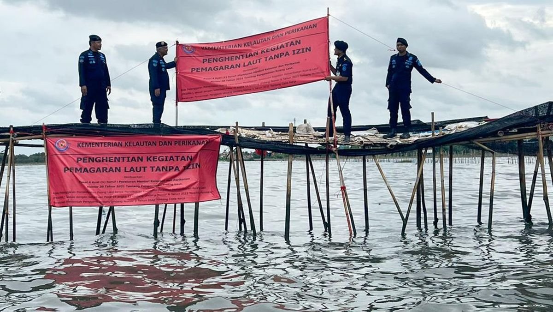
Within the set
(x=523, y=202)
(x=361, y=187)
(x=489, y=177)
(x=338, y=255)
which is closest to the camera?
(x=338, y=255)

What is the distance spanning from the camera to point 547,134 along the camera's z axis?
13.3m

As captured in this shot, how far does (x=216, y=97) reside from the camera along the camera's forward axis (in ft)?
47.9

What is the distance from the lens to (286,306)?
9086 millimetres

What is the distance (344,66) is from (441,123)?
3509 mm

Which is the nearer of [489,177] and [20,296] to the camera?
[20,296]

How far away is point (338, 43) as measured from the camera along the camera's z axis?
1452 centimetres

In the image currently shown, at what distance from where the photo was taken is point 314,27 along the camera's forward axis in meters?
13.7

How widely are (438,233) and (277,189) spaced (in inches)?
889

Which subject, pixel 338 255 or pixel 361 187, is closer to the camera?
pixel 338 255

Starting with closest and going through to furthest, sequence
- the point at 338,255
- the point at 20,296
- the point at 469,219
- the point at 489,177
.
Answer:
the point at 20,296 < the point at 338,255 < the point at 469,219 < the point at 489,177

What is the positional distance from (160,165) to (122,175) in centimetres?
88

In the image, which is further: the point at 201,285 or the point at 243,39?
the point at 243,39

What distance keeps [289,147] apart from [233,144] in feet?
4.34

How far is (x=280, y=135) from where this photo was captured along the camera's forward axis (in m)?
15.2

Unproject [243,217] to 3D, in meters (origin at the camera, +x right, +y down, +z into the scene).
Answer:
(-0.88, 1.63, 15.59)

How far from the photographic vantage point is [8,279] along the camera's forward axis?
1089cm

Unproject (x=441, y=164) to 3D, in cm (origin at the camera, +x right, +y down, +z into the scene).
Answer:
(399, 21, 1428)

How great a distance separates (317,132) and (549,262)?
21.7 feet

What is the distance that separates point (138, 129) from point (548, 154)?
9.89m

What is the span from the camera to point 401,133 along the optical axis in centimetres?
1543

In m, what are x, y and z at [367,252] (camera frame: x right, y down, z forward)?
(2.07, 2.19, 13.44)

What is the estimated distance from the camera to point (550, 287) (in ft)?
31.4
